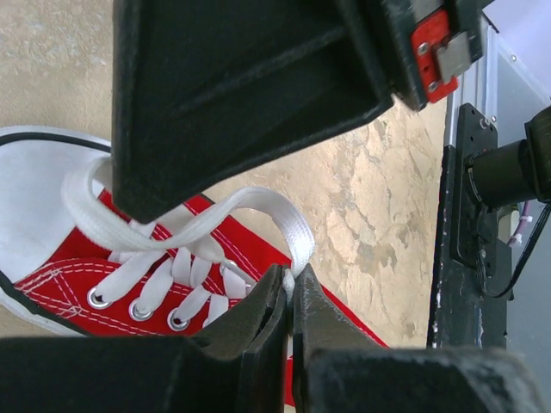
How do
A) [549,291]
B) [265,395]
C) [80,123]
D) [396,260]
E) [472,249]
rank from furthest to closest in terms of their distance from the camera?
[549,291], [472,249], [396,260], [80,123], [265,395]

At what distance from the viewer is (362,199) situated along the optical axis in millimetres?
310

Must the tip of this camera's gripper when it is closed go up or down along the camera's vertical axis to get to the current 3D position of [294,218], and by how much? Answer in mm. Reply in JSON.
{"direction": "up", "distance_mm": 22}

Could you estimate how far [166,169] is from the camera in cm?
10.1

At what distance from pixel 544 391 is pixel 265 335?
467 mm

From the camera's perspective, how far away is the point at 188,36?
8.1 cm

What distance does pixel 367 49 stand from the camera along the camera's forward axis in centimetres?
7.7

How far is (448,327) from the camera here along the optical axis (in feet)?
1.07

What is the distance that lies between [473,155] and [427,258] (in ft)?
0.48

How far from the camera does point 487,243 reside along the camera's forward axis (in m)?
0.37

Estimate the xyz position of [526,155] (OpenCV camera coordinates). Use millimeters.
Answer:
(244, -50, 335)

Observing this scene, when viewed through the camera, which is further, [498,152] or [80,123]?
[498,152]

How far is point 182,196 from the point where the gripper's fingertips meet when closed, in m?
0.06

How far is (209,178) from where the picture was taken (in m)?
0.11

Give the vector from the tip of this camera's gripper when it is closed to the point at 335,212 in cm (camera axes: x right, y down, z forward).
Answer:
(4.1, -2.2, 14.3)

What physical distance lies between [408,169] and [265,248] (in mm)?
209

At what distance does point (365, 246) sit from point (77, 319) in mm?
210

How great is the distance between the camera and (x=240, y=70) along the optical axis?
0.277 feet

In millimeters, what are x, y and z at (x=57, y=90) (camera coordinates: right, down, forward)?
(-115, -61, 207)

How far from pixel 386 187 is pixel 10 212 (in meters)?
0.27

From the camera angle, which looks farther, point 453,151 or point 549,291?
point 549,291

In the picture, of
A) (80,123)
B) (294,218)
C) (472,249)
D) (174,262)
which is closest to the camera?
(294,218)

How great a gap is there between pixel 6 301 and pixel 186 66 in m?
0.12

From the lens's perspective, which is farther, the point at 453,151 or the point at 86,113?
the point at 453,151

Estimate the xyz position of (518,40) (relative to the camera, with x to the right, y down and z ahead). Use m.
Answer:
(0.374, -0.255, 0.532)

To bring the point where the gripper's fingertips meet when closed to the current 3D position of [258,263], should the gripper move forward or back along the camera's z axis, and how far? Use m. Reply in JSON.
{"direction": "forward", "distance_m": 0.050}

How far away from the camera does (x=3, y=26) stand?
20.2cm
